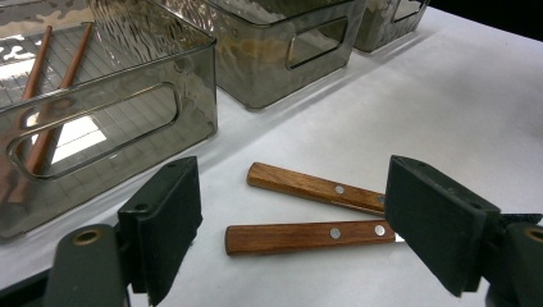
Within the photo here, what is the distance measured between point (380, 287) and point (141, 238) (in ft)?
0.452

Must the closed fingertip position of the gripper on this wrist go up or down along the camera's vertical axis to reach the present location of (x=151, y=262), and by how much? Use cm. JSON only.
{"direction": "down", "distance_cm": 1.8}

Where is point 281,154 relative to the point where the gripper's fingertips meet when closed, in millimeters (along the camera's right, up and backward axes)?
(-2, 7, -101)

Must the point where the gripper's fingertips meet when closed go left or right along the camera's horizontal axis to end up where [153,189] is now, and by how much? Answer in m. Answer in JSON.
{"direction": "left", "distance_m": 0.041}

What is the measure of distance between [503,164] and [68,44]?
438 mm

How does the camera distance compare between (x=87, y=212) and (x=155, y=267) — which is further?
(x=87, y=212)

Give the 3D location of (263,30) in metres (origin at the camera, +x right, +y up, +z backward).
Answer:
(-0.006, 0.086, -0.193)

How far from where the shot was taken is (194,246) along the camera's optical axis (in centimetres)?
15.8

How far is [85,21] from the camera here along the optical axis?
331 millimetres

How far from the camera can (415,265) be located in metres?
0.163

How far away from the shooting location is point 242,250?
15.0cm

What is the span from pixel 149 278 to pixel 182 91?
128 millimetres

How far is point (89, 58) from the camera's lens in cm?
28.2

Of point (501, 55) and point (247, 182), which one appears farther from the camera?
point (501, 55)

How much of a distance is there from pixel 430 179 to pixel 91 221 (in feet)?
0.574

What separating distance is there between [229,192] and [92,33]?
0.275m

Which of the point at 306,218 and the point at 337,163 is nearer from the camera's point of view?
the point at 306,218

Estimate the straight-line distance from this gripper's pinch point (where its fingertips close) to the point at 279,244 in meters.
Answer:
0.059

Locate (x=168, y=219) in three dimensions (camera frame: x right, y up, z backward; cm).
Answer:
(-2.6, -1.7, -7.1)

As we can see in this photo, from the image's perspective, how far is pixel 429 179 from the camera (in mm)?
80

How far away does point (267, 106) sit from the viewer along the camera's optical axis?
0.251 m

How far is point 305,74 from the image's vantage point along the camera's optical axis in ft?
0.870

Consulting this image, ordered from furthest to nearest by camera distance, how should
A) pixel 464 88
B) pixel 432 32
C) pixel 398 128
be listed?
pixel 432 32, pixel 464 88, pixel 398 128

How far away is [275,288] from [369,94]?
21.6 cm

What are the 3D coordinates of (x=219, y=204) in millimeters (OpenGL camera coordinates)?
(-33, -32, -179)

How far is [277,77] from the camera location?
23.6 centimetres

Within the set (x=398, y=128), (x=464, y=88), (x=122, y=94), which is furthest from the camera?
(x=464, y=88)
